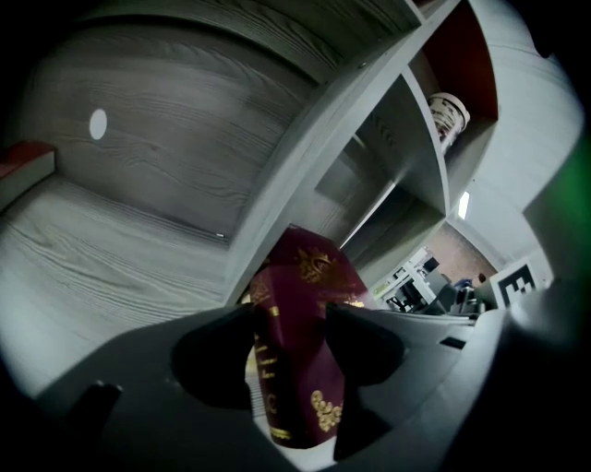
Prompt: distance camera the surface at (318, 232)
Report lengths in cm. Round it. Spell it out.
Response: Thirty centimetres.

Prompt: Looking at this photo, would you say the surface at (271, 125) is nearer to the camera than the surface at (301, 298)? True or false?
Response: False.

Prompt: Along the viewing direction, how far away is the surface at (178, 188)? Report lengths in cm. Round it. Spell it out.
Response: Seventeen centimetres.

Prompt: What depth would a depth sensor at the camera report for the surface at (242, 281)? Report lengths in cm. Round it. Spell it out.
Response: Twelve centimetres.

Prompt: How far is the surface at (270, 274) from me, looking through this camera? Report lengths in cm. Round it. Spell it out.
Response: Eleven centimetres.

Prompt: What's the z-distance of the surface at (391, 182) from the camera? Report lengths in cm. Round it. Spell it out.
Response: Twenty-six centimetres.

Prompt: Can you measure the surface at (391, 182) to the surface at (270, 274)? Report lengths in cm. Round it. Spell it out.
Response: Thirty-two centimetres.

